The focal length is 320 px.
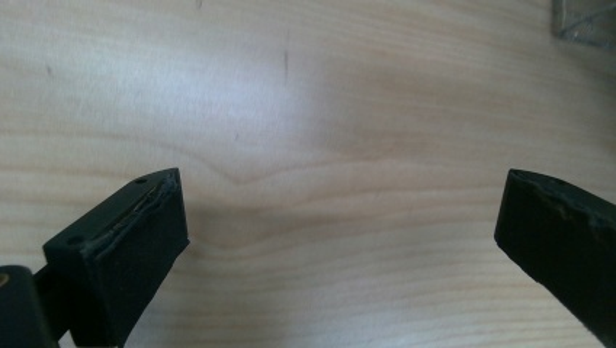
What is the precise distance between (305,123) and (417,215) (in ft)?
0.205

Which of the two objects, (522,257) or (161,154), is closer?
(522,257)

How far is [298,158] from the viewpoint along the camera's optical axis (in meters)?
0.127

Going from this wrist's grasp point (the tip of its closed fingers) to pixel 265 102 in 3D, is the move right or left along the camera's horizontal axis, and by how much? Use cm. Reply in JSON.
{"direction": "left", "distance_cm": 2.7}

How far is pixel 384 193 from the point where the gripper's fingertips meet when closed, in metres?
0.032

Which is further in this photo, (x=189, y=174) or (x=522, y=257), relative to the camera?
(x=189, y=174)

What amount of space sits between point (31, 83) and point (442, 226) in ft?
0.548

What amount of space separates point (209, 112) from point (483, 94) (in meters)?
0.123

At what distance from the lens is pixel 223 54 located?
0.399 ft

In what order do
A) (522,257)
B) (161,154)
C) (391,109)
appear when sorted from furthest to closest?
1. (391,109)
2. (161,154)
3. (522,257)

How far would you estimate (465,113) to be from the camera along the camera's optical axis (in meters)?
0.144

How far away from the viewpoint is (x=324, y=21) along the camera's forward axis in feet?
0.431

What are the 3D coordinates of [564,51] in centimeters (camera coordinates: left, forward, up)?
(-13.0, 15.8, 6.2)

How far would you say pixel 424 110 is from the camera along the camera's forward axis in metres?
0.140

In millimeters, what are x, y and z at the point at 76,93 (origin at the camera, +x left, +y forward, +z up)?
(82, 110, 29)

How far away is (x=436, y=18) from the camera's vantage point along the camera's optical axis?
0.469 ft

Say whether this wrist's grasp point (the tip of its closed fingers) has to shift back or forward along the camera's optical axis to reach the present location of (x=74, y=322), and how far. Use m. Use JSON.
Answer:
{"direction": "back", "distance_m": 0.052}

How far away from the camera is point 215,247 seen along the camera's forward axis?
11.8 cm

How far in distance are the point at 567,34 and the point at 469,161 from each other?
0.287ft

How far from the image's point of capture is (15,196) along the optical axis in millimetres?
105

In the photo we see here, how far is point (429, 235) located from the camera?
5.43 inches

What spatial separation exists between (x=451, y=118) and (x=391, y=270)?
73 millimetres

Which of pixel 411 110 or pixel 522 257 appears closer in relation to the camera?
pixel 522 257

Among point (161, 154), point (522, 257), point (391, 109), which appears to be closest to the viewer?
point (522, 257)

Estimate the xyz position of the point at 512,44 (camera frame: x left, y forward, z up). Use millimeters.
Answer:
(-99, 152, 63)

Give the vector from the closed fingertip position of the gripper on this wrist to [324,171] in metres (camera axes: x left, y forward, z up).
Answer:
(0.003, 0.017, 0.003)

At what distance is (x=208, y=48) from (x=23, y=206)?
0.276ft
